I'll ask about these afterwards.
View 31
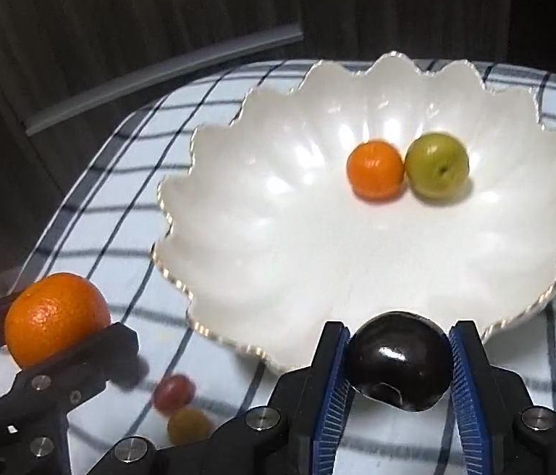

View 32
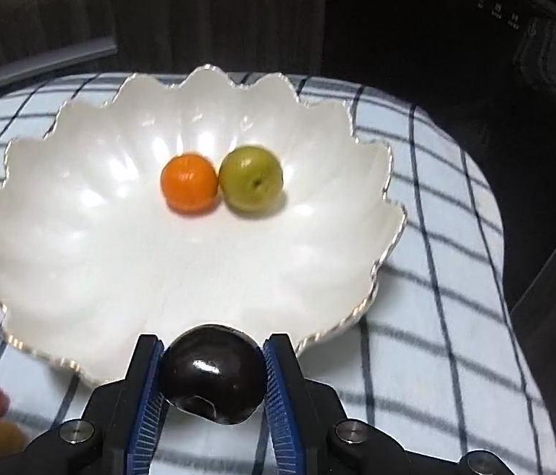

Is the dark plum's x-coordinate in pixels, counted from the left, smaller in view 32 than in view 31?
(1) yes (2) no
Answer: 1
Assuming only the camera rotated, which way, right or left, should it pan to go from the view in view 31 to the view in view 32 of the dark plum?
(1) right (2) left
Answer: 1
